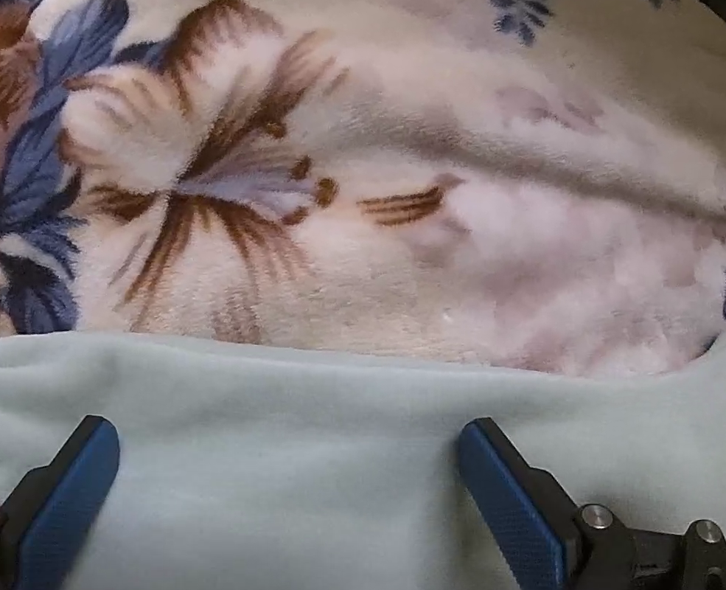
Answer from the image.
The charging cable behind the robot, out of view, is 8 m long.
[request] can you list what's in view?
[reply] A floral fuzzy blanket, a plain pale green fabric, and two blue-and-black gripper fingers.
[request] Range to the point at (468,100) in meters?
[reply] 0.14
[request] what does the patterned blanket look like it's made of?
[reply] It looks like a soft, fuzzy plush fabric.
[request] Estimate how far from the lens the point at (142,173) is. I need it in meters.
[reply] 0.13
[request] Which is nearer in depth, the spot seen at (282,515) or the point at (110,171)?
[reply] spot seen at (282,515)
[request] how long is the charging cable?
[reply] The charging cable is 8 m long.
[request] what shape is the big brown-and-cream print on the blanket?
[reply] an open flower with petals
[request] Which is the far one, the point at (375,56) or the point at (495,481)?
[reply] point at (375,56)
